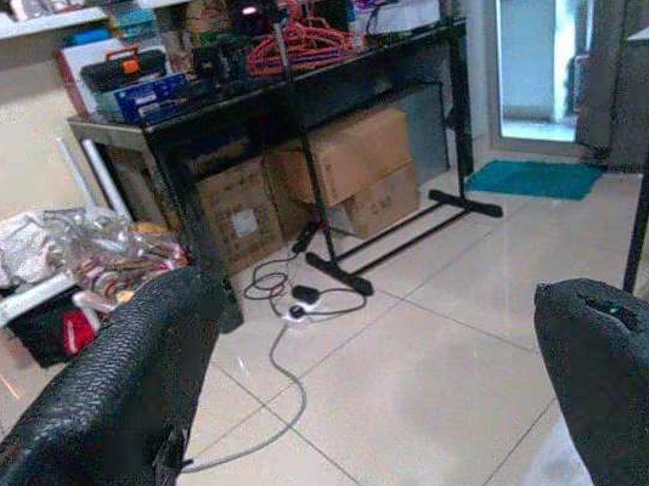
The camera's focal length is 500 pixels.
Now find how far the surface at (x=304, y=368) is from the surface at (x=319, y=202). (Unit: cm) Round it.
54 cm
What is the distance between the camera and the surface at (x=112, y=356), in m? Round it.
0.07 m
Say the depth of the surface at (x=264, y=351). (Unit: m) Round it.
1.48 m
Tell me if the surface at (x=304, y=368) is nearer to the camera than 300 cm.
Yes
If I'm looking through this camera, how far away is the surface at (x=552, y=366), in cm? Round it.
9 cm
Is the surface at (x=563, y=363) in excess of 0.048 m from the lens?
Yes
